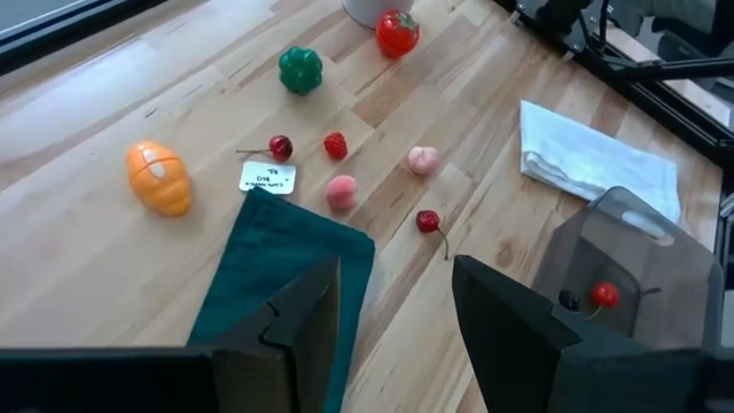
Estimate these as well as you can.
Need depth of the toy seen at (158, 181) from the camera. Use cm. Answer in JSON. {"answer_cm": 29.8}
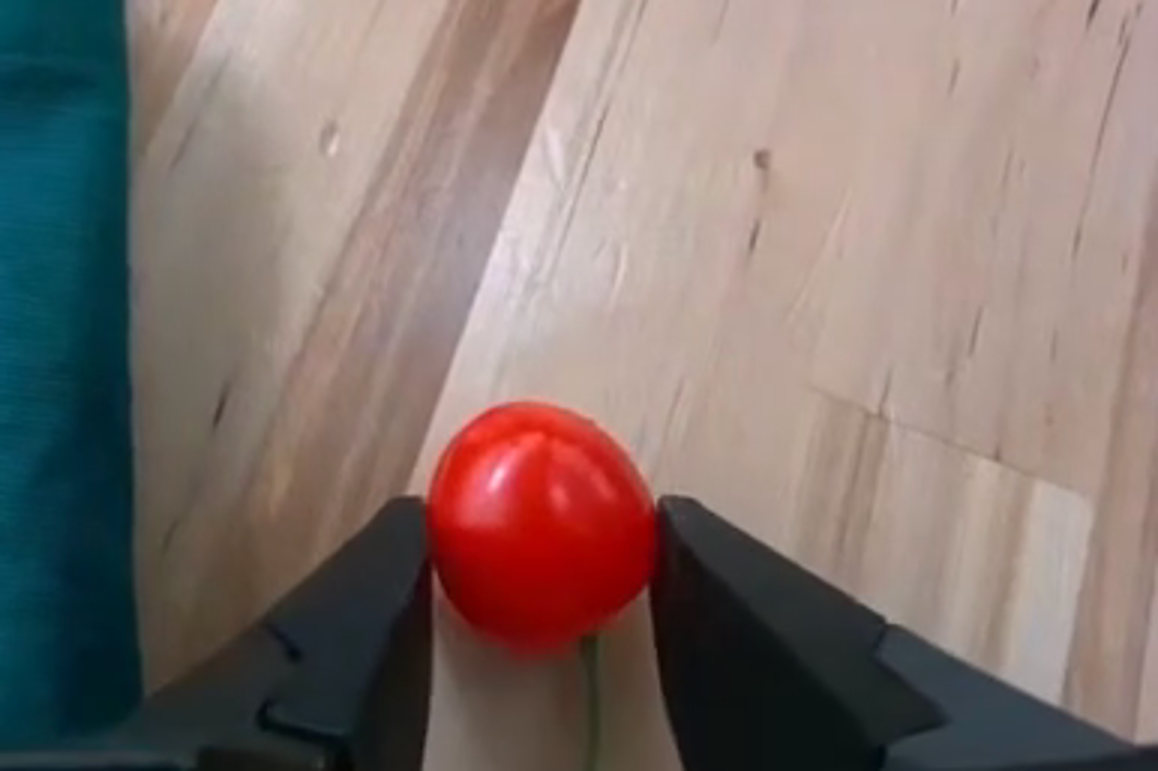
Need depth of the red cherry from the camera. Use cm. Answer in JSON. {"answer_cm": 9.6}
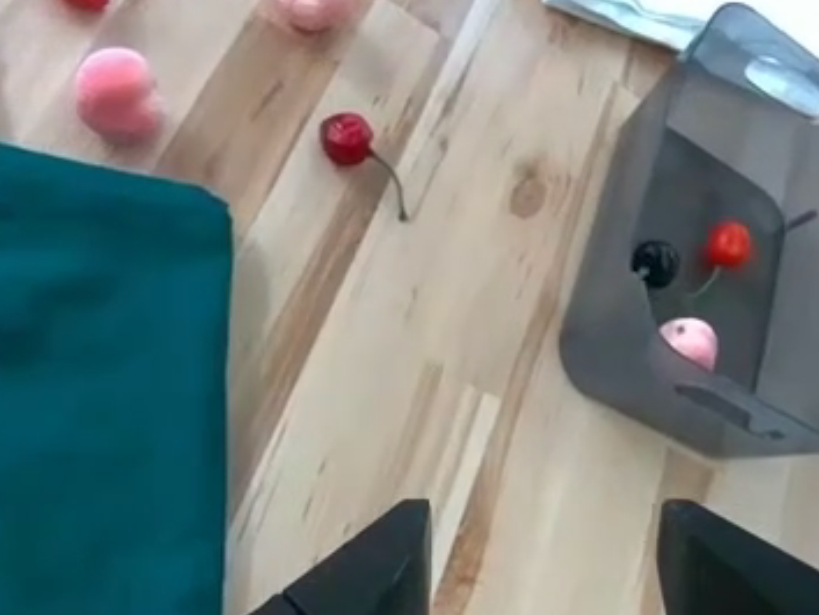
Need depth of the toy seen at (121, 110) from the camera. Use cm. Answer in JSON. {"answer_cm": 28.5}
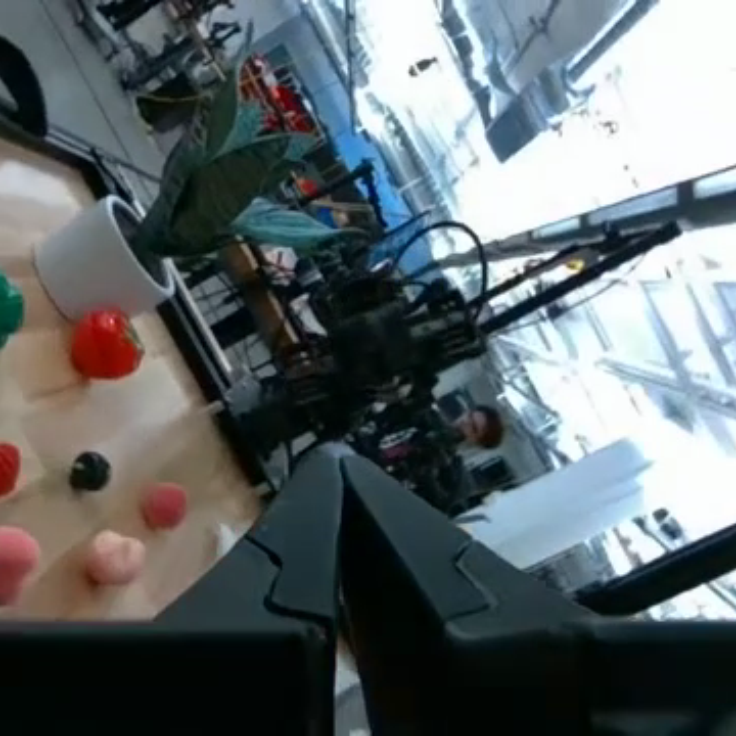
Need depth of the pot from the camera. Use cm. Answer in JSON. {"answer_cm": 51.6}
